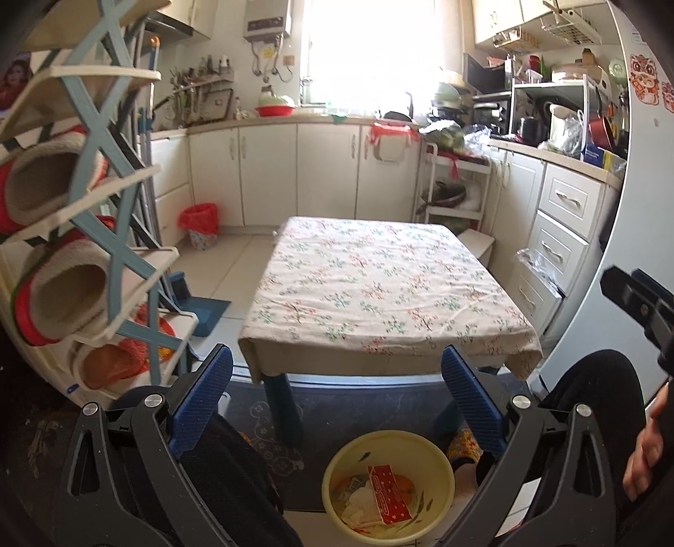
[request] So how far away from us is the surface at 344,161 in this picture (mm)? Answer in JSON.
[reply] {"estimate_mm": 1434}
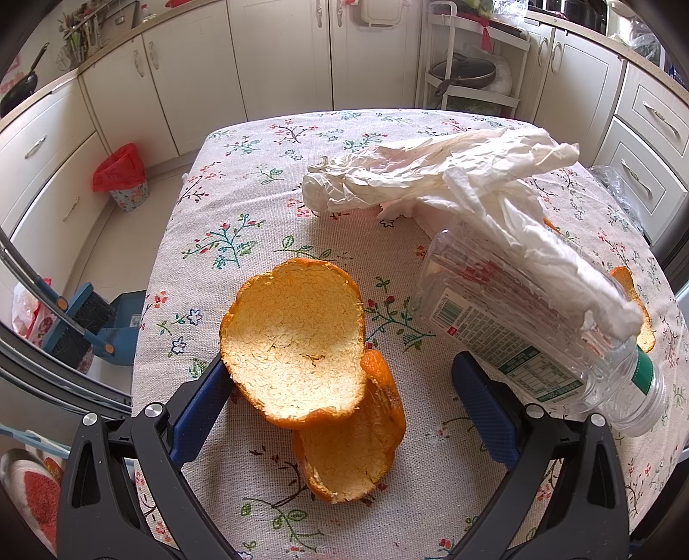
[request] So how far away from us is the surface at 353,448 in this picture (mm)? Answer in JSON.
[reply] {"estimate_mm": 77}
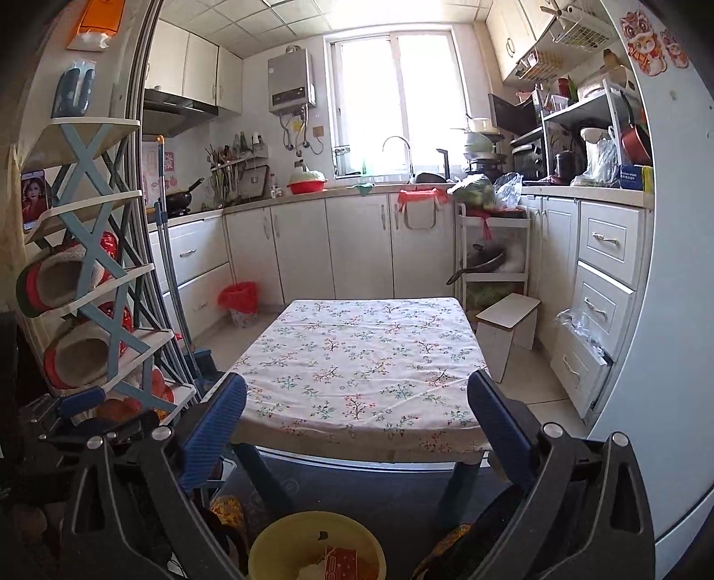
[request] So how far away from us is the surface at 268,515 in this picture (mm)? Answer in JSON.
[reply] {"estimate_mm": 546}
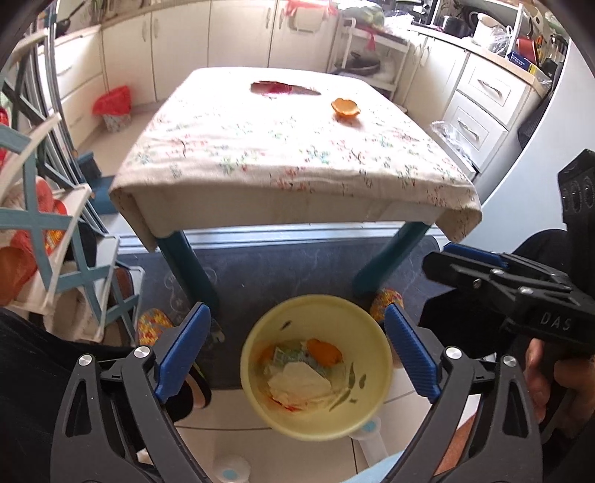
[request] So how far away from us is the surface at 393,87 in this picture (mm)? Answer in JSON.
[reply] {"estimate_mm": 1034}
